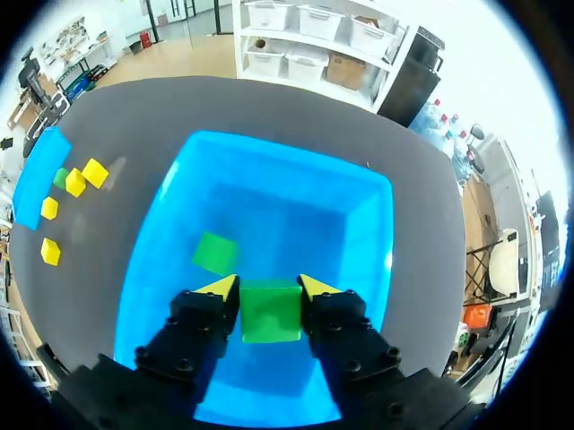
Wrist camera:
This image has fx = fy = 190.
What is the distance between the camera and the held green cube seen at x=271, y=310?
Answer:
9.5 centimeters
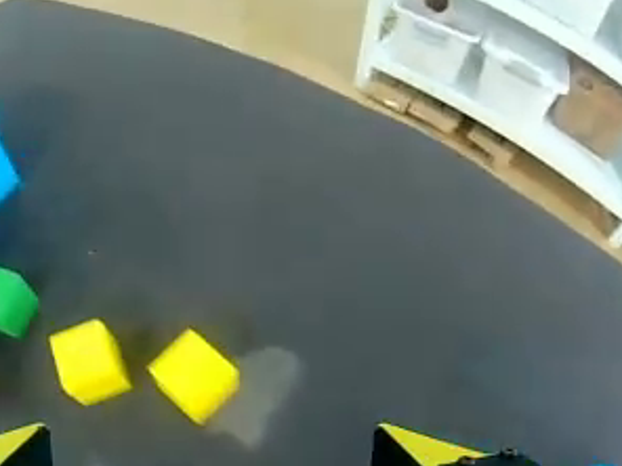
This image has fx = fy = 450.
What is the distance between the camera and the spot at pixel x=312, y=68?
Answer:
162.2 centimeters
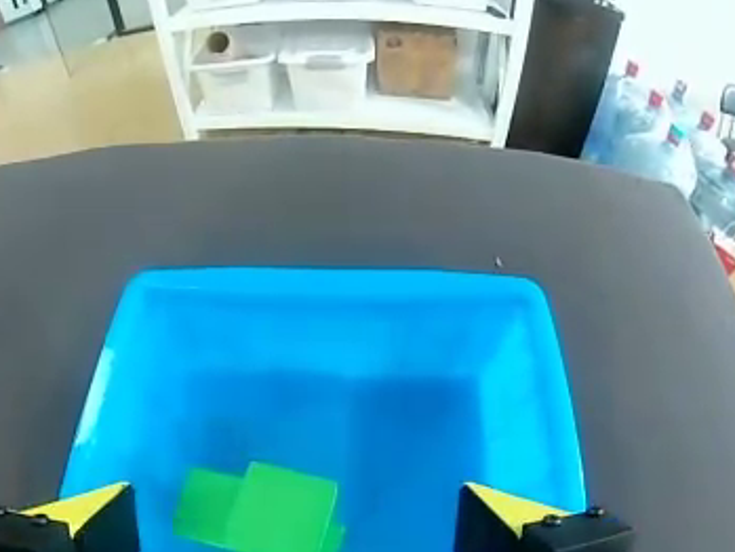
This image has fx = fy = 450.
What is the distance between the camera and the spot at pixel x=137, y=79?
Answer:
204.6 centimeters
